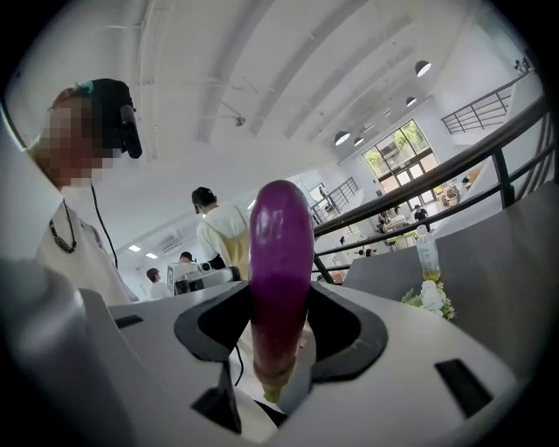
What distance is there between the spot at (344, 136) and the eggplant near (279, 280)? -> Around 4.21 m
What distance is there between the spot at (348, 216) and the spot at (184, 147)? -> Around 3.22 m
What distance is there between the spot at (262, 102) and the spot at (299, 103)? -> Around 1.15 m
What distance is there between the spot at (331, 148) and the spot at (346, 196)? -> Around 2.55 m
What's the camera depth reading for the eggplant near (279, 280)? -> Around 0.09 m
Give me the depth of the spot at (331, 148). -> Around 5.92 m
